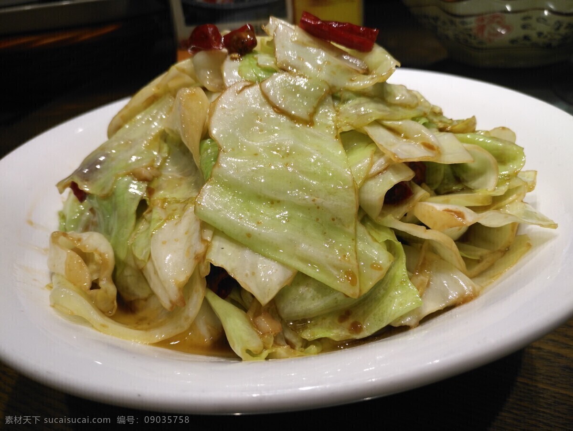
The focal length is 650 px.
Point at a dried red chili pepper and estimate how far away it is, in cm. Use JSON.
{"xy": [340, 32], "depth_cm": 29.2}
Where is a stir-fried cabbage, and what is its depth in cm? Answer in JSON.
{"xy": [285, 203], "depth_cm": 26.0}
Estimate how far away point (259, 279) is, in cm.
25.5
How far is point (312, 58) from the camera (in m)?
0.28
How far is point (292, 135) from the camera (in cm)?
26.9
